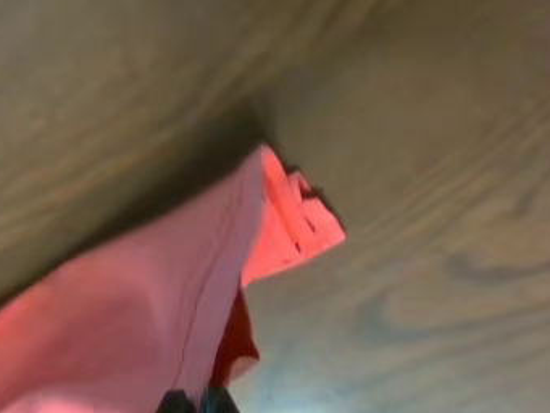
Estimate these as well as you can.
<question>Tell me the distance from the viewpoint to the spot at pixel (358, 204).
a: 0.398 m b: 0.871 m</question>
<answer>a</answer>
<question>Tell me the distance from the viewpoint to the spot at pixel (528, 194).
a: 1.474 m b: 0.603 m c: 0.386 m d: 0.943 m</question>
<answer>c</answer>
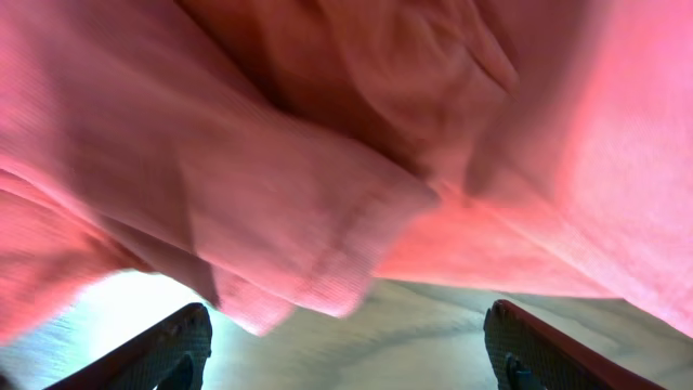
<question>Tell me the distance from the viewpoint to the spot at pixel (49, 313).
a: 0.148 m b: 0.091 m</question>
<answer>b</answer>
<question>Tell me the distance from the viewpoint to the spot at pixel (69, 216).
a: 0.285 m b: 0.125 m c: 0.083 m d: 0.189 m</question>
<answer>c</answer>
